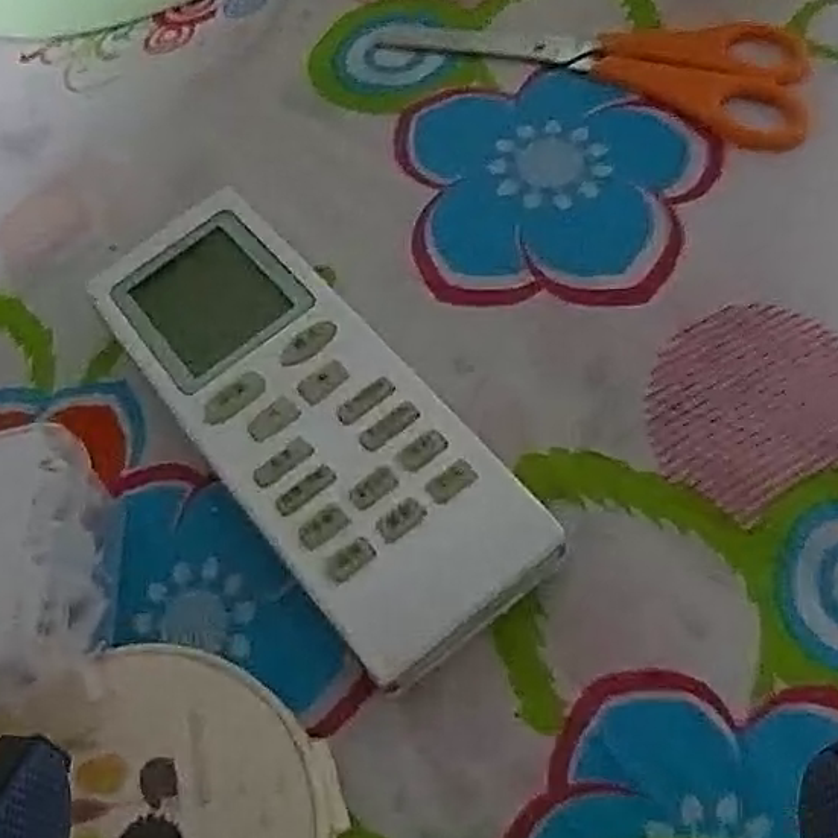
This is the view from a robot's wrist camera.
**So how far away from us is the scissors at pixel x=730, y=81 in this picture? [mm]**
About 236 millimetres.

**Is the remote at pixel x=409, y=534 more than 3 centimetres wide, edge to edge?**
Yes

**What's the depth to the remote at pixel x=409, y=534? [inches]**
6.7 inches, roughly.

